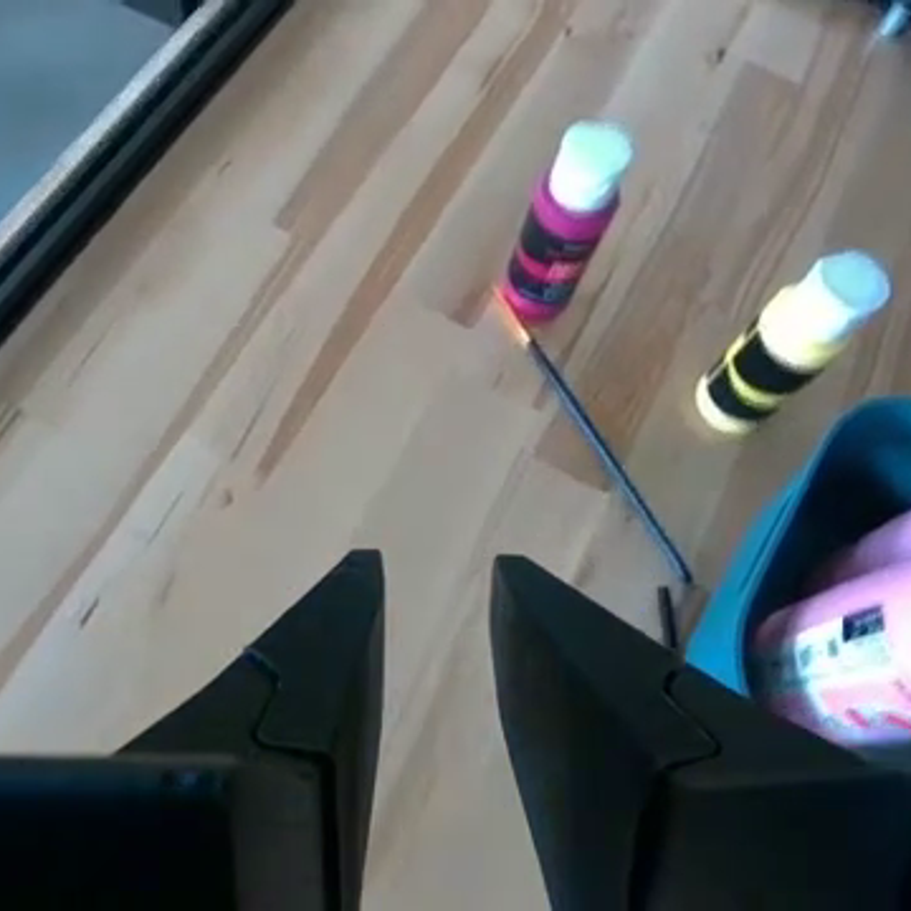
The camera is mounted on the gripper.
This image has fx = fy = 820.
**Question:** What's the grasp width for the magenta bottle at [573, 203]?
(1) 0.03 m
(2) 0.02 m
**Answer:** (1)

